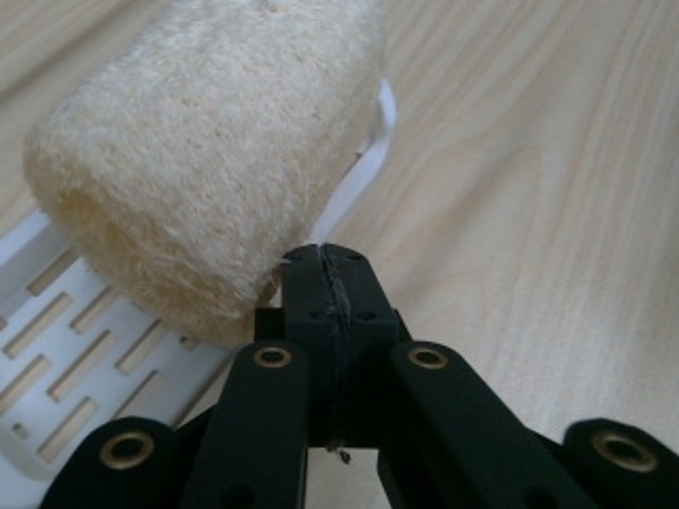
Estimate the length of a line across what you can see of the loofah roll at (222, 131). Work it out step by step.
Real size ≈ 5.1 cm
Opposite edges: (109, 65), (327, 193)
Apparent size = √((327 − 109)² + (193 − 65)²) = 253 px
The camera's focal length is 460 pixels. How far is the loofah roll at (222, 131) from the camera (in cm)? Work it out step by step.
Depth = focal length × real size ÷ apparent size = 460 × 5.1 ÷ 253 = 9.3 cm
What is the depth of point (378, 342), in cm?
7.6
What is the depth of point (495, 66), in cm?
18.6
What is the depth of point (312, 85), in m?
0.10
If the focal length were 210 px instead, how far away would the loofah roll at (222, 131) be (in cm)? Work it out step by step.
Depth = focal length × real size ÷ apparent size = 210 × 5.1 ÷ 253 = 4.2 cm
